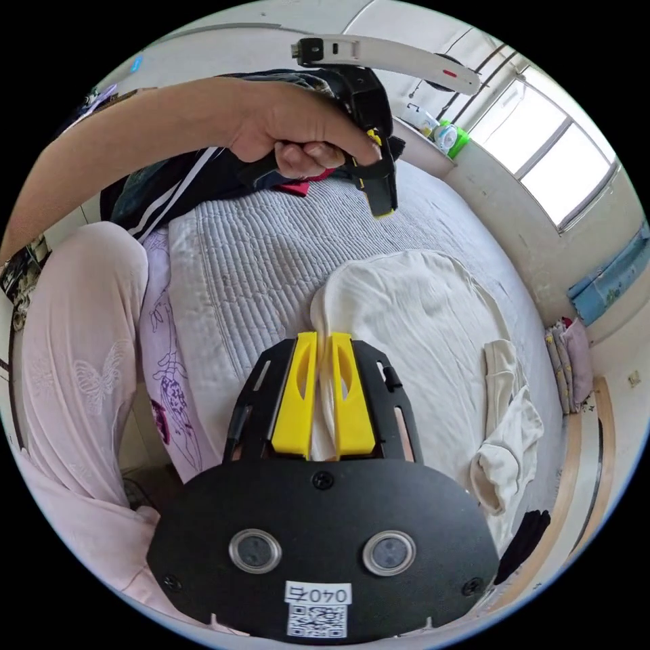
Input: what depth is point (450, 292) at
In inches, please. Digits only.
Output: 12.4
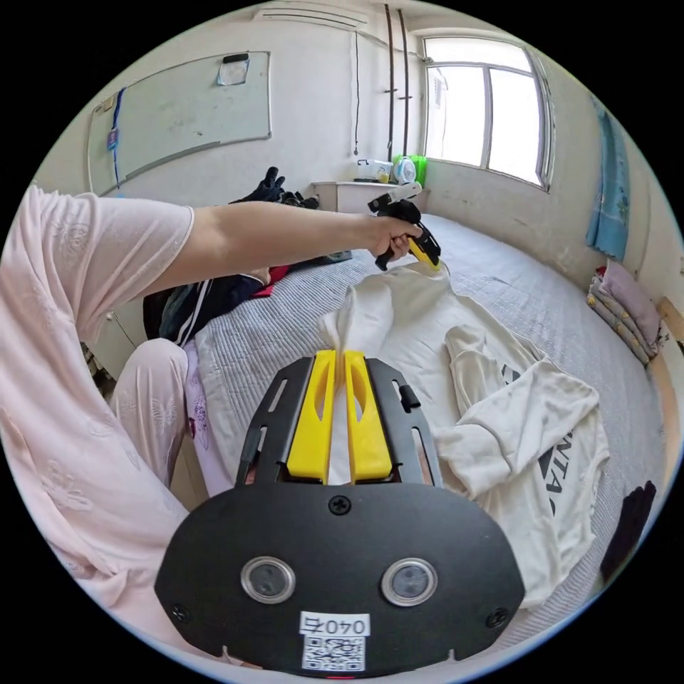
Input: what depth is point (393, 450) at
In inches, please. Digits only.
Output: 2.5
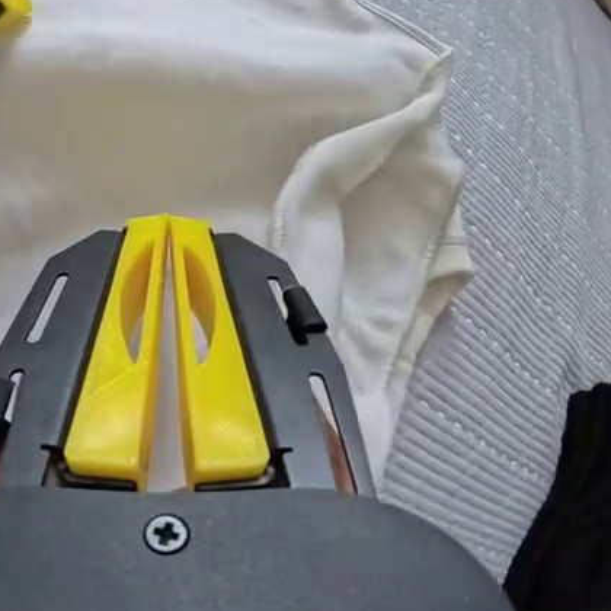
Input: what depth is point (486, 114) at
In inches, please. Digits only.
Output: 13.2
